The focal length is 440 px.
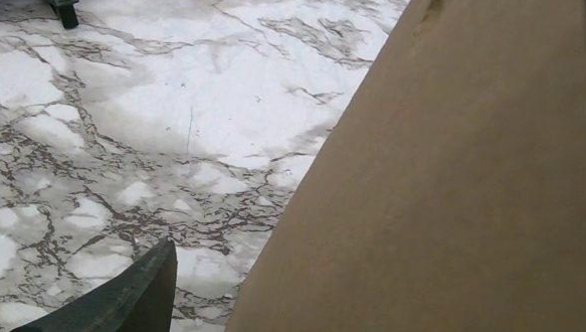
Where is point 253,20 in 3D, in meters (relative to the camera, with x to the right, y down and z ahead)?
(-0.026, -0.094, 0.289)

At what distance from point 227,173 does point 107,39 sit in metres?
0.112

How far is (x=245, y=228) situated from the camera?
0.210 meters

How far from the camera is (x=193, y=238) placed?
0.201 m

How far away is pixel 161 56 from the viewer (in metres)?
0.254

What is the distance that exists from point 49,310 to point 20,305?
1.2 cm

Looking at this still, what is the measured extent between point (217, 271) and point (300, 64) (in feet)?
0.469

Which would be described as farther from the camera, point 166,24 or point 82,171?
point 166,24

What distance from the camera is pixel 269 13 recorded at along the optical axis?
0.970 ft

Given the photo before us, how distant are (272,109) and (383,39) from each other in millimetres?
105

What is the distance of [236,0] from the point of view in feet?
0.968

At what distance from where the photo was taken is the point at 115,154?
0.701 feet

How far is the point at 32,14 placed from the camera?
24.7 centimetres

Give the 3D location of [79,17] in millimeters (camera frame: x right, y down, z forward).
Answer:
(-128, -89, 254)

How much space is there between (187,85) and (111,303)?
180 mm

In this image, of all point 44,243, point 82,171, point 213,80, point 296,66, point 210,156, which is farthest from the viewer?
point 296,66

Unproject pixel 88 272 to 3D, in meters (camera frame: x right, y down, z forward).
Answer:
(-0.090, 0.047, 0.181)

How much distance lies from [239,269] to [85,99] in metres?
0.124

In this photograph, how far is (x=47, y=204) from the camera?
191 millimetres

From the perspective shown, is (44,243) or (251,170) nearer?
(44,243)

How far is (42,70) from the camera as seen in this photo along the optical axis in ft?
0.751

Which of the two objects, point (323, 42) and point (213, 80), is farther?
point (323, 42)

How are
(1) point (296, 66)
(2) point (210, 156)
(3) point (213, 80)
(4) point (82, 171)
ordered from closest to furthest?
1. (4) point (82, 171)
2. (2) point (210, 156)
3. (3) point (213, 80)
4. (1) point (296, 66)
